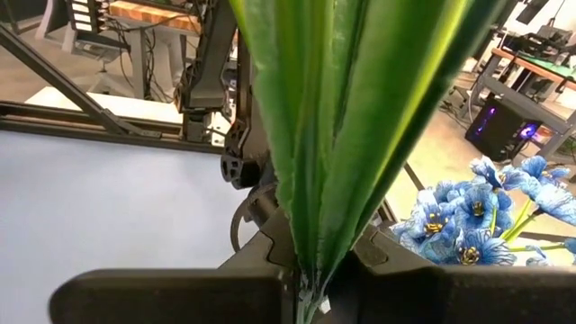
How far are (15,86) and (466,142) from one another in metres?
3.839

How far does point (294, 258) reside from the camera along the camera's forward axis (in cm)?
6.3

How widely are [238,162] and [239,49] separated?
12.1cm

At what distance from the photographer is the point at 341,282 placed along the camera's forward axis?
0.247 ft

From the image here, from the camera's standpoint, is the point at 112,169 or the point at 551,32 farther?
the point at 551,32

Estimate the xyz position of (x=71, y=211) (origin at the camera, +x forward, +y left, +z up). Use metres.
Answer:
(0.420, 0.312, -0.076)

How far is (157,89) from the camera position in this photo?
1.710 meters

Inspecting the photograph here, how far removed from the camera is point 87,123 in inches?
22.32

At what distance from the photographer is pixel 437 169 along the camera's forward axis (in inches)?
96.21

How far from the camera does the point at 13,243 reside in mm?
366

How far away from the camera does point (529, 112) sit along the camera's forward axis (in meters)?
2.601

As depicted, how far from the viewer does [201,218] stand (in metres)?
0.462

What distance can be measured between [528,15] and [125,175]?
4163 mm

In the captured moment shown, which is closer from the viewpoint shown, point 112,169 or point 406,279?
point 406,279

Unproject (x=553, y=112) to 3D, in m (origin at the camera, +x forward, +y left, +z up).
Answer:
(2.537, -2.348, 0.409)

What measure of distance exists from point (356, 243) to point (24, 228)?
488mm

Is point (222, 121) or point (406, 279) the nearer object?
point (406, 279)

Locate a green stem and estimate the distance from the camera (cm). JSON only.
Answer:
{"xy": [333, 135], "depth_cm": 6.0}
